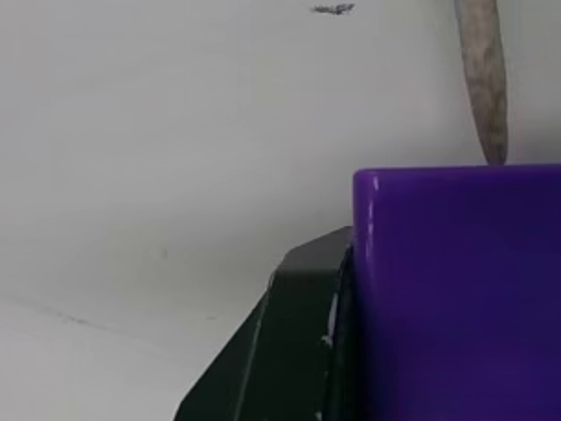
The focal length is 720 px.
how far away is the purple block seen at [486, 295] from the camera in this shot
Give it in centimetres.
Relative to the camera, the purple block seen at [486, 295] sits at a depth of 7.4cm.
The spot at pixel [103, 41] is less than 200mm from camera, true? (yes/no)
Yes.
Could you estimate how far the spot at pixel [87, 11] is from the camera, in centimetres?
The spot at pixel [87, 11] lies at roughly 11.1cm from the camera.
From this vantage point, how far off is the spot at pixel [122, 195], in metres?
The range from the camera to the spot at pixel [122, 195] is 0.108m.
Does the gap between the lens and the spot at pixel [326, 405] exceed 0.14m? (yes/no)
No.
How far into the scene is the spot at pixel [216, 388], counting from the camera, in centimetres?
Looking through the camera, the spot at pixel [216, 388] is about 6.8cm away.
